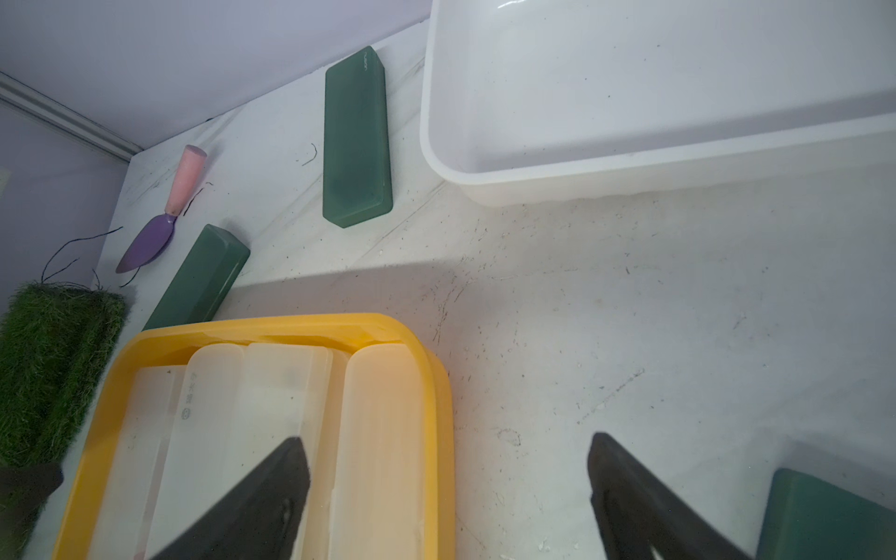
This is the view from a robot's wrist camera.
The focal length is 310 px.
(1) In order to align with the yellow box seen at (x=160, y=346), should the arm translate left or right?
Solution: It's left for the yellow box.
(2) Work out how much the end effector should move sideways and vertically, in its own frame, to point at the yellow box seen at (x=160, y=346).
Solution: Move the gripper 28.0 cm left and 11.1 cm down.
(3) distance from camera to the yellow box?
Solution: The yellow box sits about 30.9 cm away.
